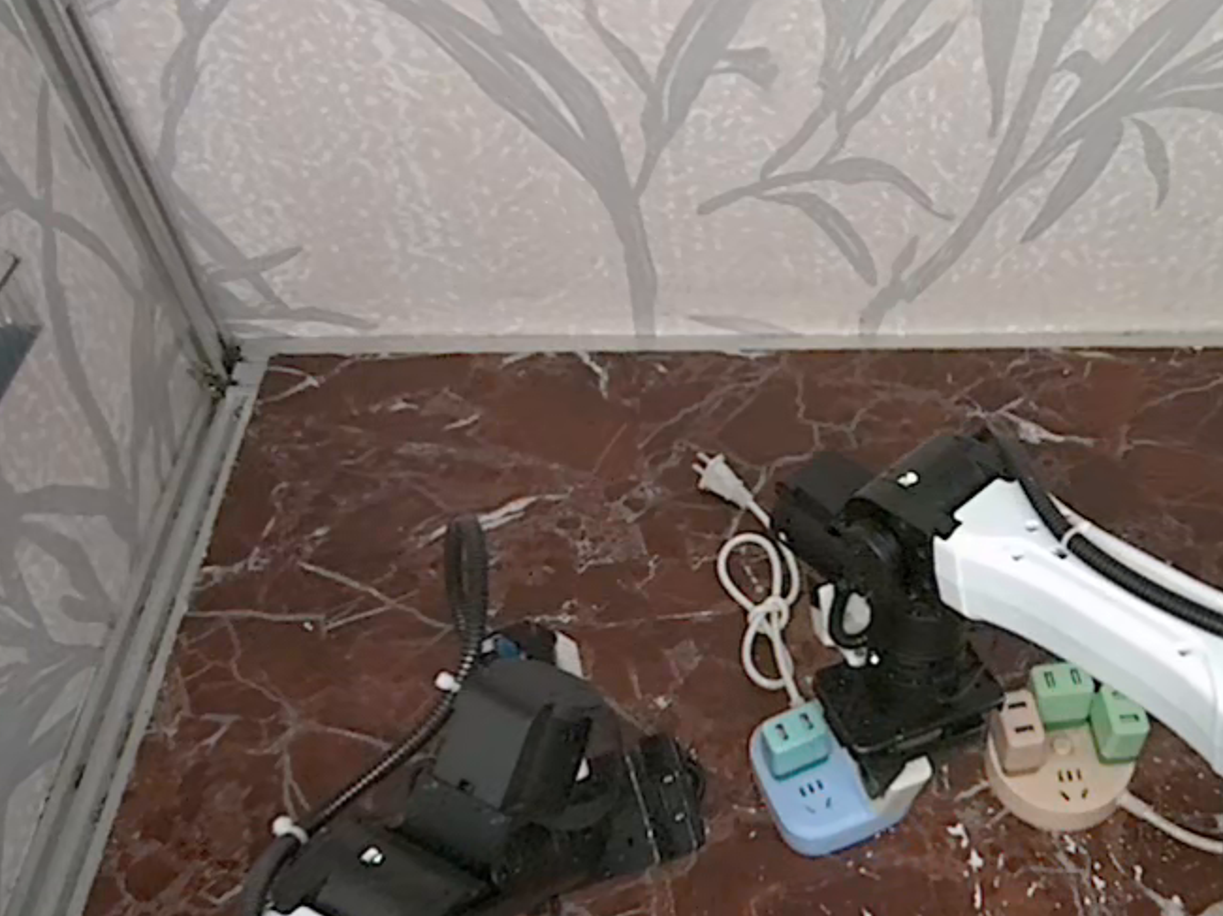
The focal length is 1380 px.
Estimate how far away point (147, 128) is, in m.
1.092
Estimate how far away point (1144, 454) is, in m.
1.170
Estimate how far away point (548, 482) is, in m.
1.149
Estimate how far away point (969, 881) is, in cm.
92.3
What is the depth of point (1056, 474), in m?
1.154
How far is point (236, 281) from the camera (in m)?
1.220
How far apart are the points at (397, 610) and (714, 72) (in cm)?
48.2
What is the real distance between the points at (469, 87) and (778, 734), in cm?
56.0
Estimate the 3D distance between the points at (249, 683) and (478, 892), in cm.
50.6
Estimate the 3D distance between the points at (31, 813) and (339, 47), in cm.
60.8
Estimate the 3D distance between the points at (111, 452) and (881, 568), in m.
0.748
